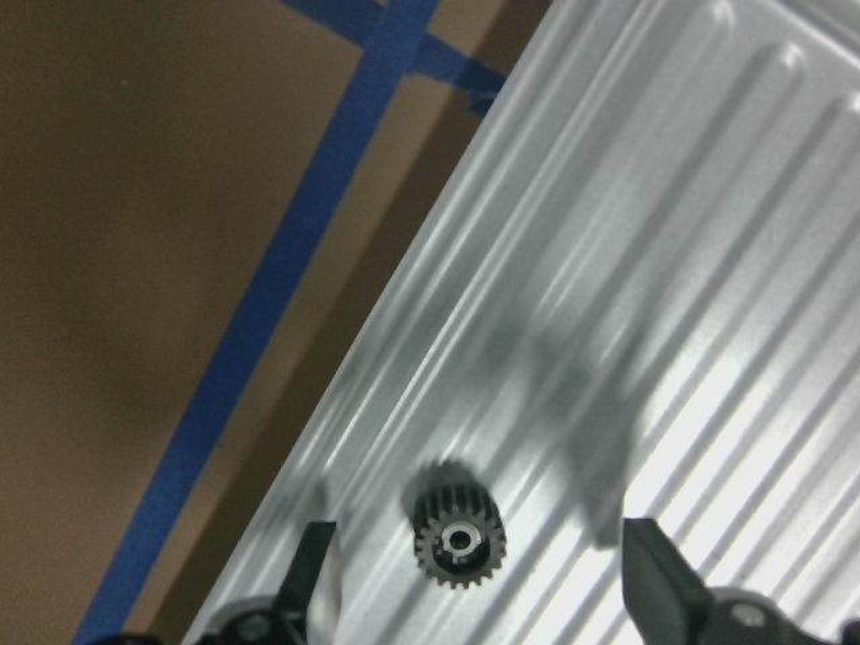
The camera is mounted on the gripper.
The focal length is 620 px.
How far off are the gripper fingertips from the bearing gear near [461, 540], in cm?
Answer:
1.5 cm
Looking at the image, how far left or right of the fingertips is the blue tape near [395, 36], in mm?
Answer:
left 20 mm
